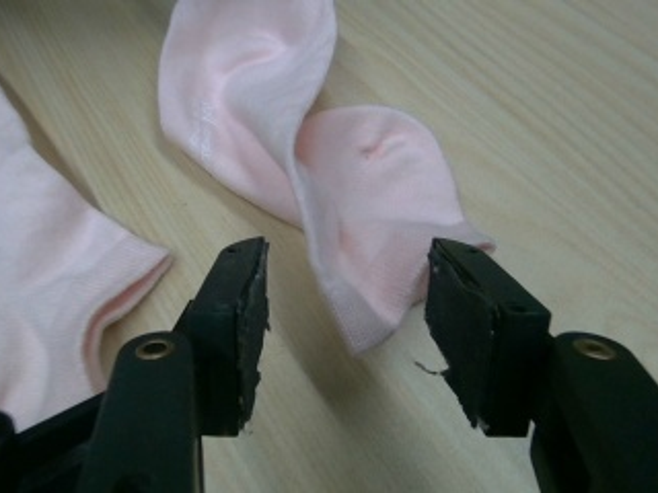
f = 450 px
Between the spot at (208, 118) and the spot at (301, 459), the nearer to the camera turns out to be the spot at (301, 459).
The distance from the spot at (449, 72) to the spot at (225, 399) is 16.7 centimeters.
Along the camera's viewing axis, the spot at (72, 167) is 16.2 centimeters out.
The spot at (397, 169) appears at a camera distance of 15.9 centimeters.
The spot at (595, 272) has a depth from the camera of 15.4 centimeters.
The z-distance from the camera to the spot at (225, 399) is 7.6 centimeters.
